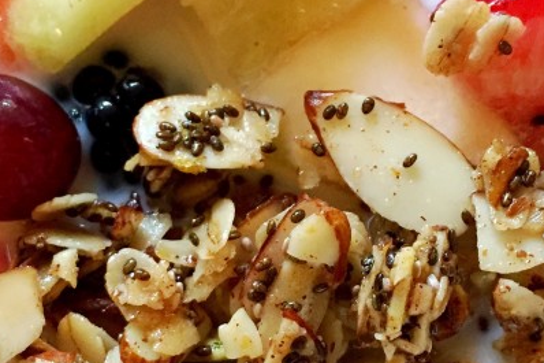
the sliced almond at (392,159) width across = 0.4 inches
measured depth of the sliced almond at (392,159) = 6.4 inches
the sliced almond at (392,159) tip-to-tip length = 0.9 inches
